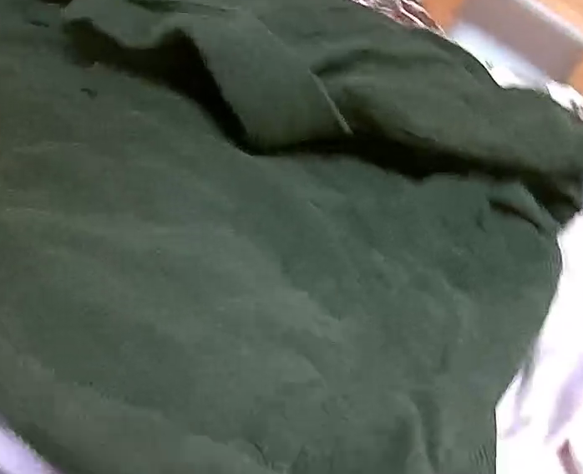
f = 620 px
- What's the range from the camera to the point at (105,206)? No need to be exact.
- 26cm.
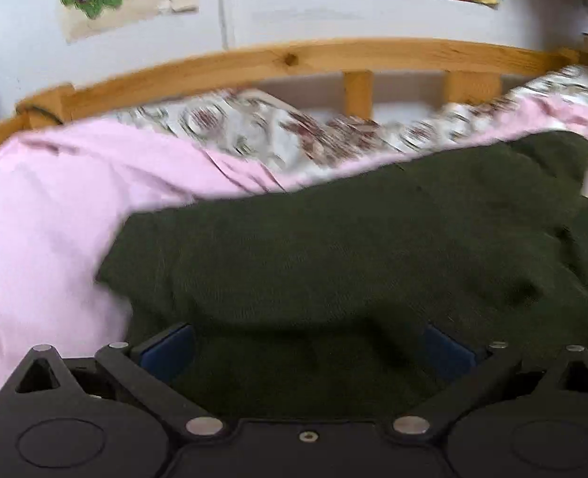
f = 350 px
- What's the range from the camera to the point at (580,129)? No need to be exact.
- 36cm.
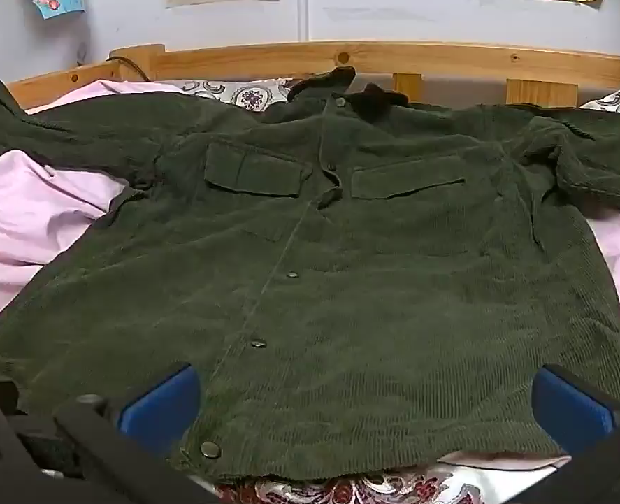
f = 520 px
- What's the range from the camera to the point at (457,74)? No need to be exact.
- 79cm.
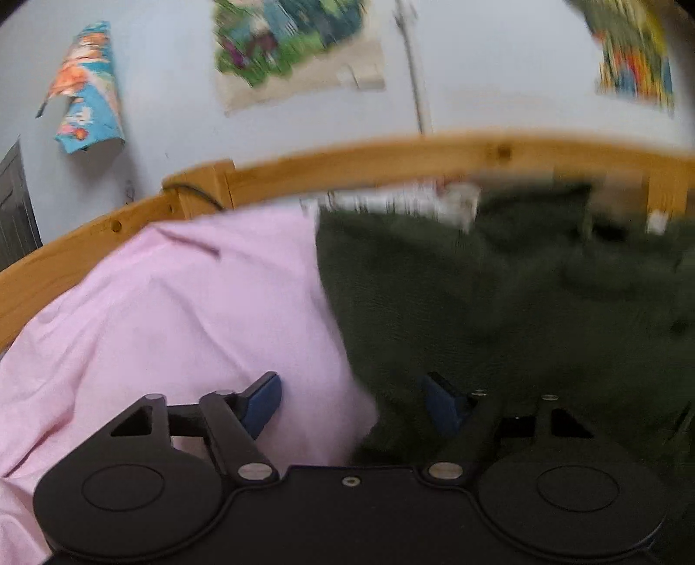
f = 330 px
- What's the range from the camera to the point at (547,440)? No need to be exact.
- 6cm.
